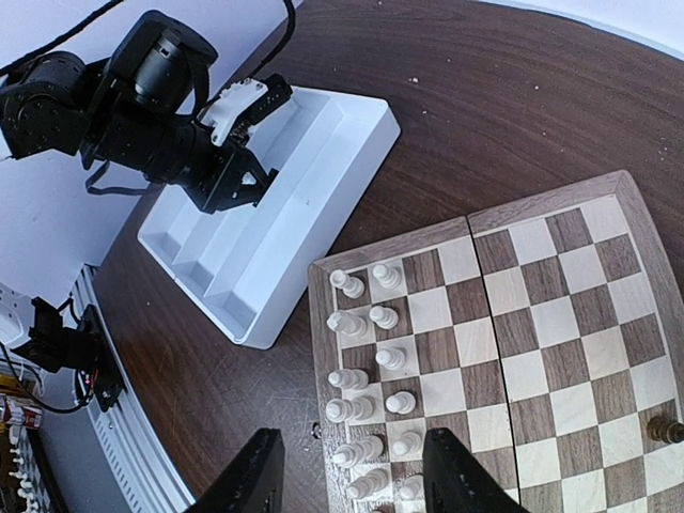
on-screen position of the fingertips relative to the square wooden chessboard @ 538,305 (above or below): below
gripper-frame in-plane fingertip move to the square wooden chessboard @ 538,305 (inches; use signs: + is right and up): [+5.1, -1.4]
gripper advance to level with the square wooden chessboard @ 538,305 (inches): 5.1
